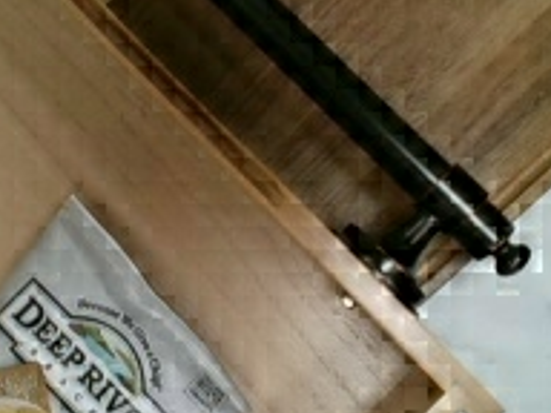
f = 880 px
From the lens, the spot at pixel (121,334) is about 404 mm away.
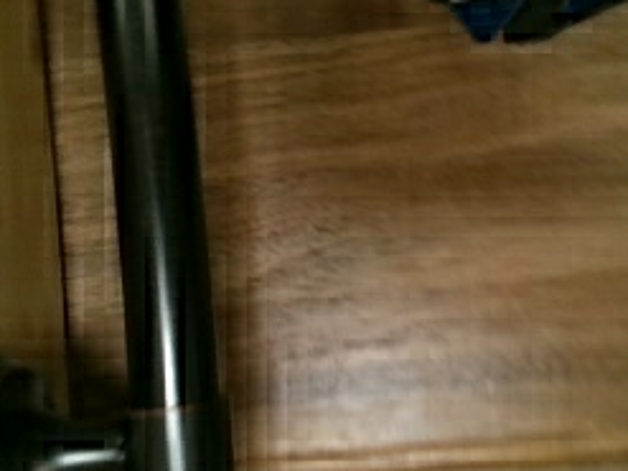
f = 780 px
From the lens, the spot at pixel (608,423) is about 247 mm away.
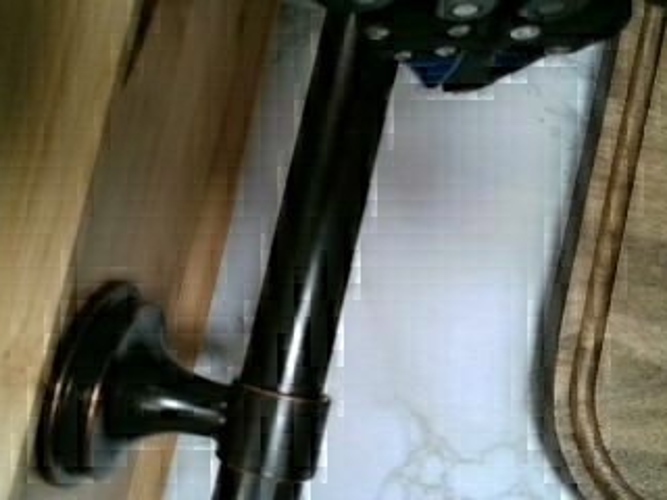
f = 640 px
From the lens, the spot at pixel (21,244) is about 117 mm away.
